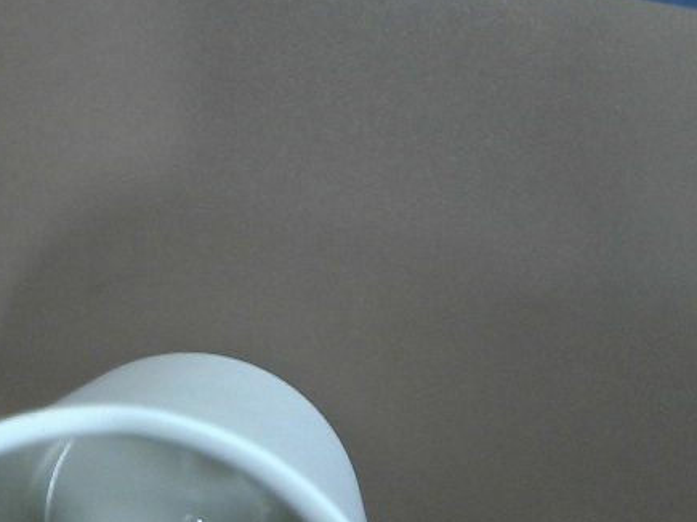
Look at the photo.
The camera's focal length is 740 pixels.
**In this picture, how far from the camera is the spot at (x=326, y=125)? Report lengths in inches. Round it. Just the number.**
8

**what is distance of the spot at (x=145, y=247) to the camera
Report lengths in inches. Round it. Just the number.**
8

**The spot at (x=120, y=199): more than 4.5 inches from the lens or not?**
yes

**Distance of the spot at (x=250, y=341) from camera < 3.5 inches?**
no

